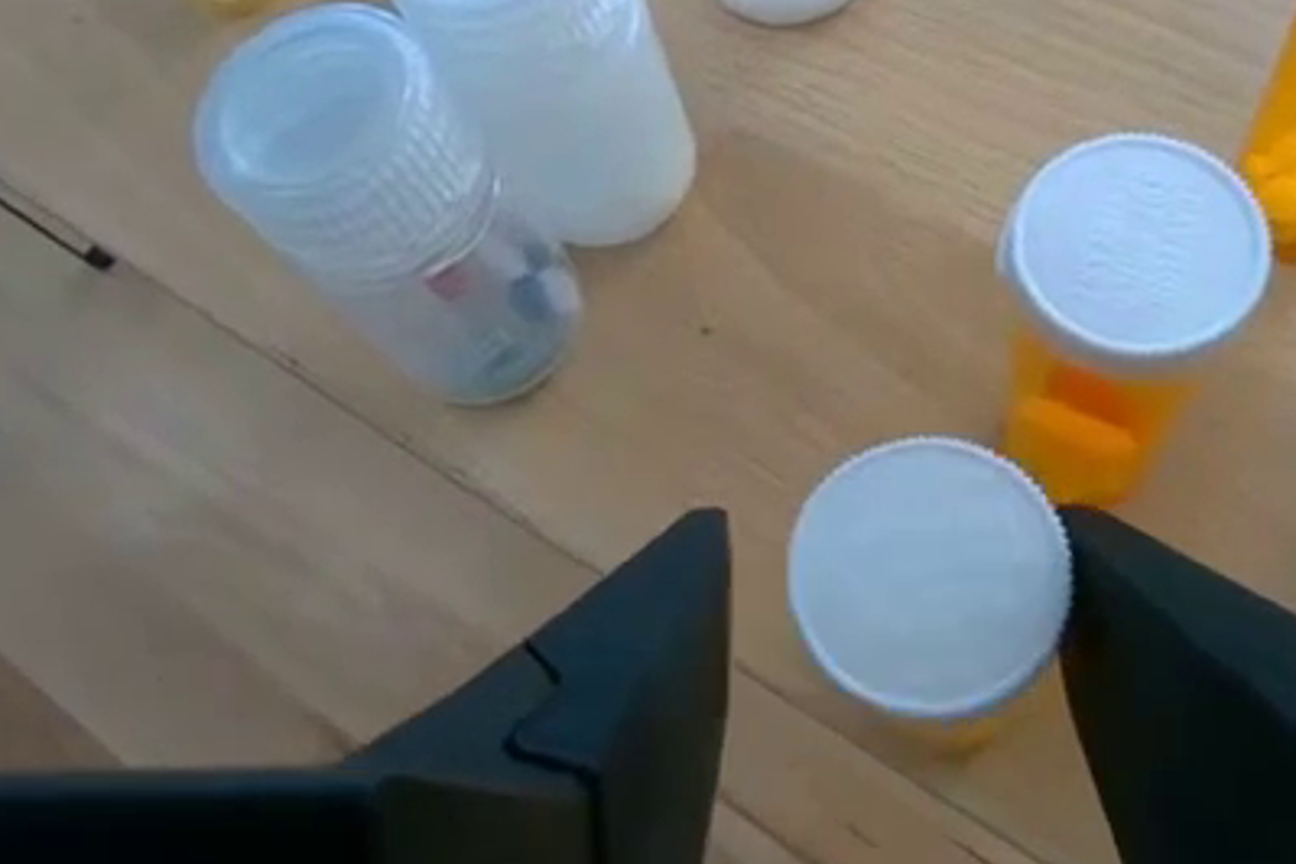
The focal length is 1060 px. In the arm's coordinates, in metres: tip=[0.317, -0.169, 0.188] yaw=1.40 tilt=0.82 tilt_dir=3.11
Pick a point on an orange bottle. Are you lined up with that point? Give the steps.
Orange bottle: at (930, 579)
Spot straight below the gripper: (908, 546)
Error right in the image ≈ 0.002 m
Error up in the image ≈ -0.008 m
Image right, in the arm's axes = (cos(yaw), sin(yaw)) = (cos(1.40), sin(1.40)) = (0.170, 0.985)
Image up, in the arm's axes = (-sin(yaw), cos(yaw)) = (-0.985, 0.170)
Move = error right × image right + error up × image up = 0.002 × (0.170, 0.985) + (-0.008) × (-0.985, 0.170) = (0.008, 0.001) m
New position = tip + move = (0.317, -0.169) + (0.008, 0.001) = (0.325, -0.168) m
Length of the move = √(0.008² + 0.001²) = 0.008 m
Lined up (within 0.02 m)? 0.008 < 0.02, so yes
